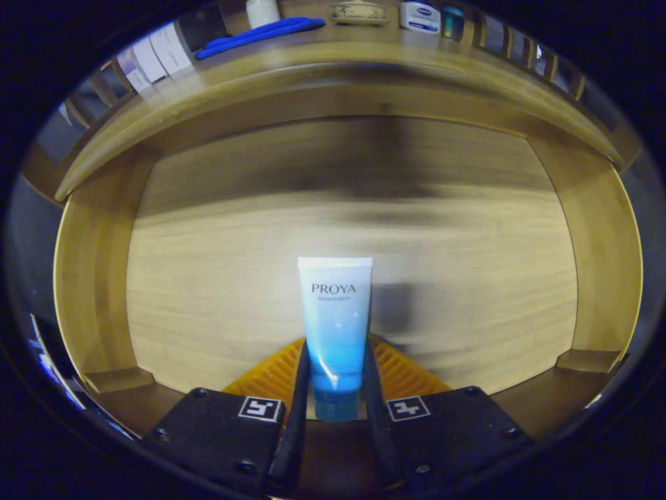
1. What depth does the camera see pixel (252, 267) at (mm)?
about 153 millimetres
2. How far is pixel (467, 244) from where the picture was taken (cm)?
about 14.4 centimetres
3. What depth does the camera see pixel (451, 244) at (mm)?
about 145 millimetres
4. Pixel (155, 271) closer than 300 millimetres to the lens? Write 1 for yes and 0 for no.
1
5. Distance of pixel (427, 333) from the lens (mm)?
about 138 millimetres
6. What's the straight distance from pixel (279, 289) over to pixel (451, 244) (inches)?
about 5.0 inches
